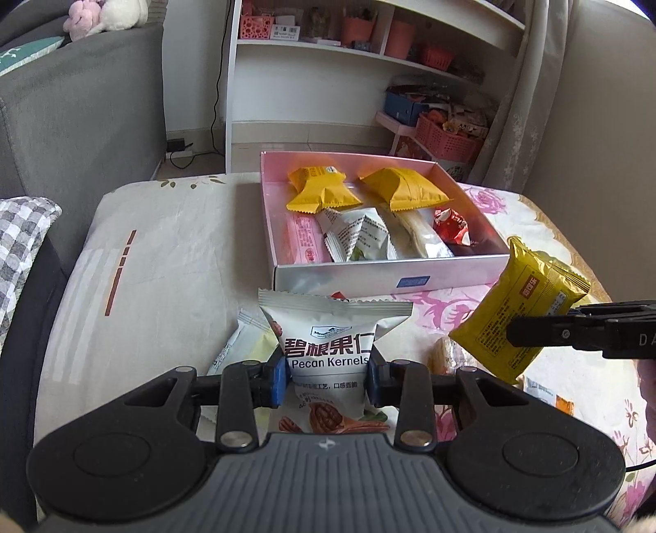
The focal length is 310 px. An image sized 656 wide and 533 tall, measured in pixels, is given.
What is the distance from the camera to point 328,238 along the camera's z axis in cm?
27.2

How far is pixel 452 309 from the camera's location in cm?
28.6

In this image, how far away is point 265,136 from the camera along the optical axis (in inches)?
45.76

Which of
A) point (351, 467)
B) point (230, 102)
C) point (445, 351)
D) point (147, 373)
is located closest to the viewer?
point (351, 467)

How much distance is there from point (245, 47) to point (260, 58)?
72mm

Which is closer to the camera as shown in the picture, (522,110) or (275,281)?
(275,281)

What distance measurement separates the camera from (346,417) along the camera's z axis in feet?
0.415

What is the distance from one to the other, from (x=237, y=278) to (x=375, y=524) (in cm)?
25.2

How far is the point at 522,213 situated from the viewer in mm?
481

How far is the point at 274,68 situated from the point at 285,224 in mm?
993

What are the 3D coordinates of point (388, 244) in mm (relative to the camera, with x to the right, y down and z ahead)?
(59, -32, 281)

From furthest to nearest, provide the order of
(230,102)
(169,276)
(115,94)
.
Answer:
(230,102) > (115,94) > (169,276)

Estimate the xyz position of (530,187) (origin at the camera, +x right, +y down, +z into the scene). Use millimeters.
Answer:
(783, -347, 934)

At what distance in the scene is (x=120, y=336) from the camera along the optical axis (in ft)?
0.683

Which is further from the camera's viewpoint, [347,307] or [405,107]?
[405,107]

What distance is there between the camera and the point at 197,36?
2.398ft

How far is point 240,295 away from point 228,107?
0.652 meters

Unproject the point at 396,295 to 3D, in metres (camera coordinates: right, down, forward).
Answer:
(0.068, 0.016, 0.288)

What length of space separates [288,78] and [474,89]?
76.2cm

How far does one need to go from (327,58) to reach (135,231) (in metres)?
1.078

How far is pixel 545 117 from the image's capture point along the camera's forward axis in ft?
2.454

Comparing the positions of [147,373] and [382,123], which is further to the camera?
[382,123]

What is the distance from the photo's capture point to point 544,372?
247mm
